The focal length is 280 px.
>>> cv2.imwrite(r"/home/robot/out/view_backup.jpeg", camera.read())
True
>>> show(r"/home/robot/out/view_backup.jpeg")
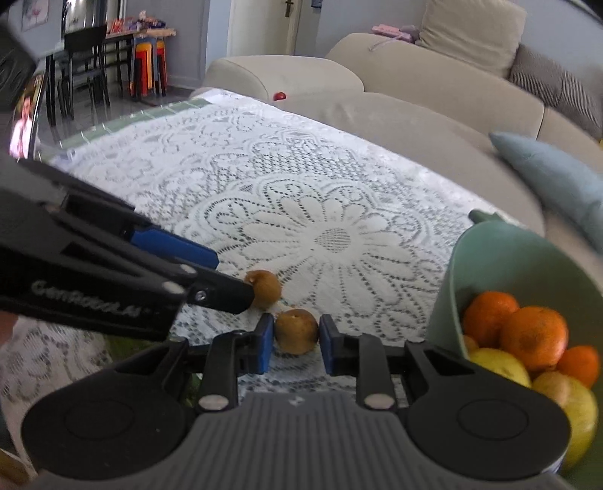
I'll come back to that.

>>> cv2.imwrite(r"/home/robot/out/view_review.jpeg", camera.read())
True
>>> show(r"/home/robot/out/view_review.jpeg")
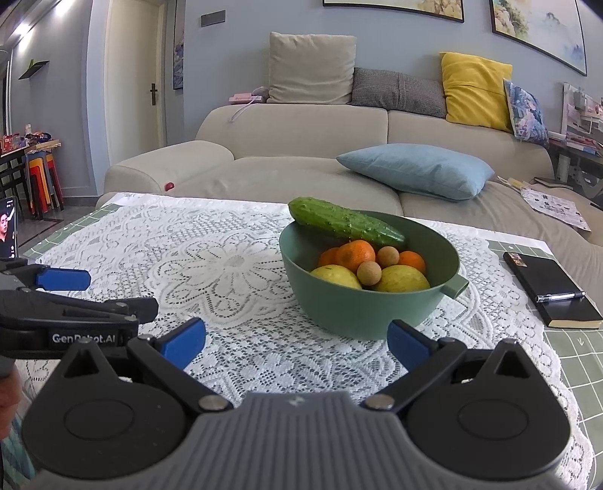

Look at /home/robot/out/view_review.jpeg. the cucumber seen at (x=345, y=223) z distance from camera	320 millimeters.
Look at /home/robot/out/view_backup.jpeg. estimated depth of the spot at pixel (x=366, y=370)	72 millimeters.
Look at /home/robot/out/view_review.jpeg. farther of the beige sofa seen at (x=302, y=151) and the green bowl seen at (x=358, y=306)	The beige sofa.
